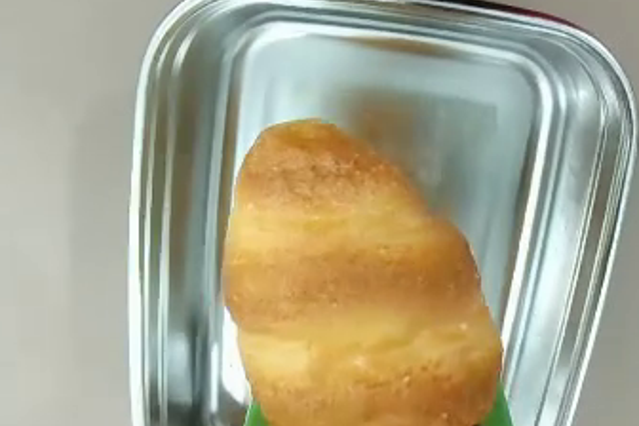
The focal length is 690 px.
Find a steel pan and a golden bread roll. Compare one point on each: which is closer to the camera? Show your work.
Steel pan: at (181, 130), depth: about 19.1 cm
Golden bread roll: at (360, 309), depth: about 10.8 cm
Comparison: 10.8 < 19.1
Closer to the camera: golden bread roll
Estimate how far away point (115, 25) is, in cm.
21.5
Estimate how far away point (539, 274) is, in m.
0.221
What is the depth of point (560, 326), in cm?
19.8
